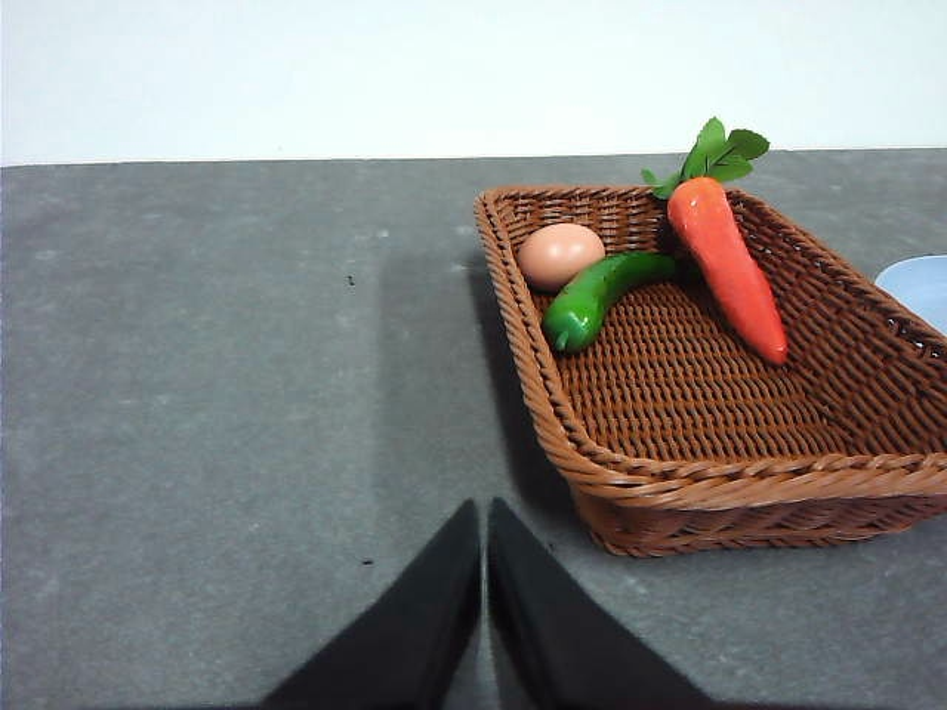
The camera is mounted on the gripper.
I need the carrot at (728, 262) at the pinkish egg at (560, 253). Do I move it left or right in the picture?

left

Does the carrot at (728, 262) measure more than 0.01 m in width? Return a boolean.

True

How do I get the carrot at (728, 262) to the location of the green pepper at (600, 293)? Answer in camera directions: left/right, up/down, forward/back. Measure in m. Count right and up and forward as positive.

-0.080, -0.020, -0.020

